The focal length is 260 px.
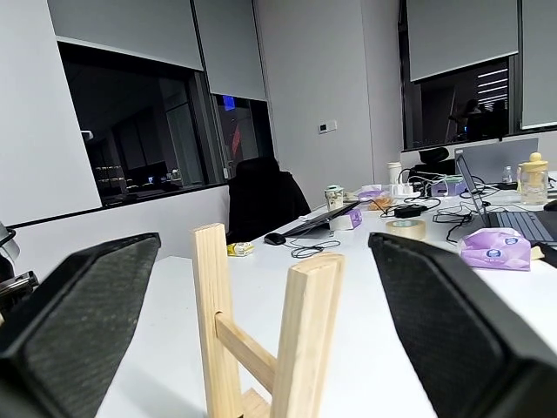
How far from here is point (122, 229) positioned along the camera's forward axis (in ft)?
4.860

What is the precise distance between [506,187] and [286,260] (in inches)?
46.19

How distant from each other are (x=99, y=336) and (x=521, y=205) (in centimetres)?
132.6

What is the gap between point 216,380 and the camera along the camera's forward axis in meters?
0.220

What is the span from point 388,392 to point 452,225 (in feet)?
2.462

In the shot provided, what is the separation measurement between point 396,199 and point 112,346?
141.6 centimetres

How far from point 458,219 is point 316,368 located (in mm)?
1038

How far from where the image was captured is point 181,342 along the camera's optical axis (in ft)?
1.595

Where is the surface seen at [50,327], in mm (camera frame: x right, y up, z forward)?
(-45, -21, 54)

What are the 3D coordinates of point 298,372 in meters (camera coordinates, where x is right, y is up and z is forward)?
(0.014, -0.073, 0.131)

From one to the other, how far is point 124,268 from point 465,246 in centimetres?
71.3

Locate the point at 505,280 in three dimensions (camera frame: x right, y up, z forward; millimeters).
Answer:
(458, -110, 514)

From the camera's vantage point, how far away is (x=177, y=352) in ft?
1.507

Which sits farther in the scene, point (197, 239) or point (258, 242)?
point (258, 242)

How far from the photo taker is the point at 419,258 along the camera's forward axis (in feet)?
0.232

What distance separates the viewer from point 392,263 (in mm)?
82

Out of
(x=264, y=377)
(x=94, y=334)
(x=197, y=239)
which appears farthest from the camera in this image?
(x=197, y=239)

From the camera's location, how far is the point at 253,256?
0.903 m

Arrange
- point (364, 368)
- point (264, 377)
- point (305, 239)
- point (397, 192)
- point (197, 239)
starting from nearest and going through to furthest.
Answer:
point (264, 377)
point (197, 239)
point (364, 368)
point (305, 239)
point (397, 192)

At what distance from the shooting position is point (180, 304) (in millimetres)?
639

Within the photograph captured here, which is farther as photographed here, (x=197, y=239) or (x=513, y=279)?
(x=513, y=279)

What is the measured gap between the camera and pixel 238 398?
233mm

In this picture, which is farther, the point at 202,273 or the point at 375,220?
the point at 375,220
